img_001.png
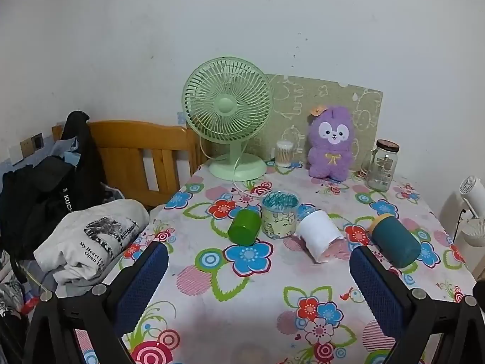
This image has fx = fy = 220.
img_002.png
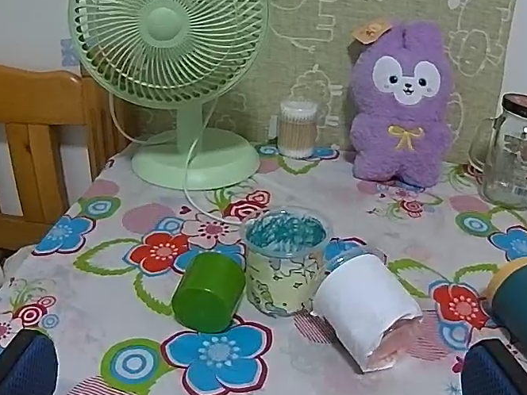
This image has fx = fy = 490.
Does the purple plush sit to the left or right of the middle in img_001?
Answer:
right
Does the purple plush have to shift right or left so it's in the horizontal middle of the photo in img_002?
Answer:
left
